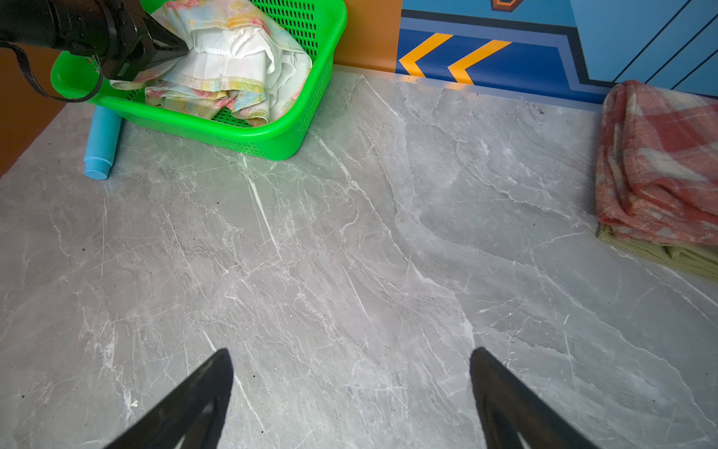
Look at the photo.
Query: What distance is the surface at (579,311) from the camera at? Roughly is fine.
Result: 27 centimetres.
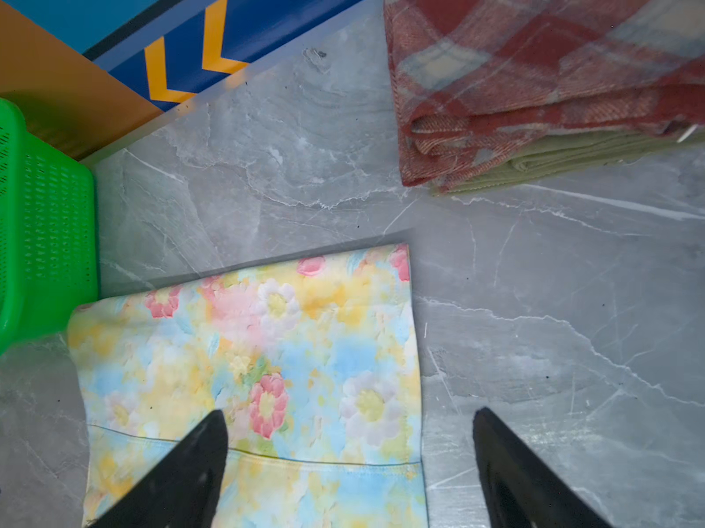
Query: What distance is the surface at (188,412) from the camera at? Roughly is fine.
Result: 30 centimetres.
